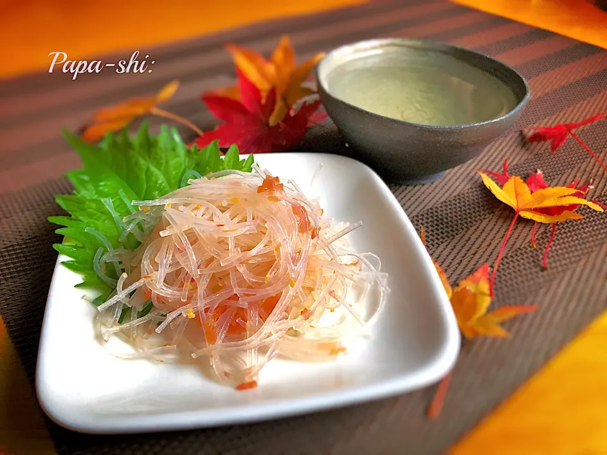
Input: How far off is the green shiso leaf at pixel (x=124, y=185) from the bowl rim at pixel (x=429, y=47) in cm?
Output: 14
Input: What's the physical length of the bowl rim in cm?
Output: 9
Input: Does the grey ceramic bowl at pixel (x=407, y=137) surpass 4 cm in width?
Output: yes
Input: Between the grey ceramic bowl at pixel (x=407, y=137) and the white square plate, what's closest to the camera?
Output: white square plate
Input: Does the noodle pile have a width larger than 4 cm?
Output: yes
Input: Report the point-to-point distance between the grey ceramic bowl at pixel (x=407, y=137) and the clear liquid in bowl at pixel (x=422, y=88). Report lengths in cm.
Output: 5
Input: What's the biggest dimension of the clear liquid in bowl at pixel (x=422, y=88) in cm?
Output: 8
Input: Order the noodle pile and the clear liquid in bowl at pixel (x=422, y=88) by distance to the camera: which is closest?
Output: noodle pile
